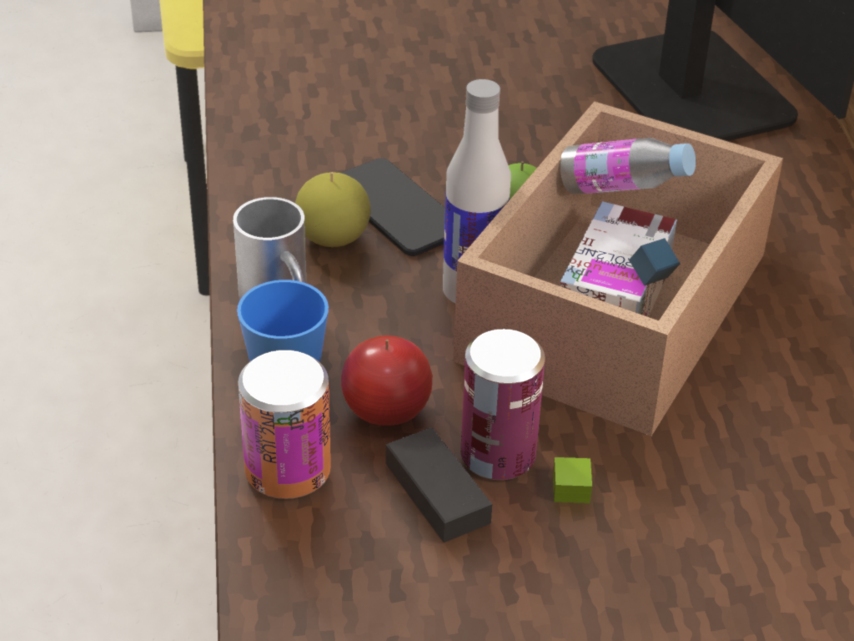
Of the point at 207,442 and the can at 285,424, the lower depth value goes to the can at 285,424.
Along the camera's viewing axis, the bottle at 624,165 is 1.49 meters out.
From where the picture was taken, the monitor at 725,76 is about 1.86 meters away.
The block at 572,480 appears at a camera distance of 1.34 meters.
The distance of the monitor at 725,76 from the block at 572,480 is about 0.70 meters.
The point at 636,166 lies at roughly 1.48 meters from the camera.
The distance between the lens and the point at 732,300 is 1.55 meters.
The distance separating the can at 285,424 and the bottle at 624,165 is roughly 0.43 meters.
